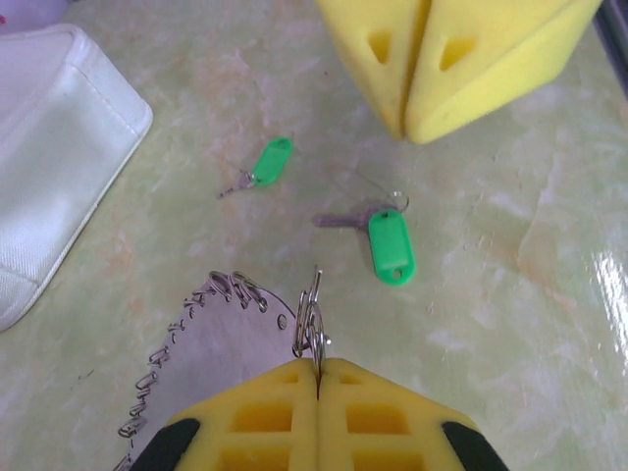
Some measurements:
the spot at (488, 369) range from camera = 178 mm.
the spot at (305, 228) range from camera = 254 mm.
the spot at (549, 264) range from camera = 193 mm.
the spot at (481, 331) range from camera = 187 mm.
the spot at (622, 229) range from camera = 191 mm.
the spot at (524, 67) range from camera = 68 mm.
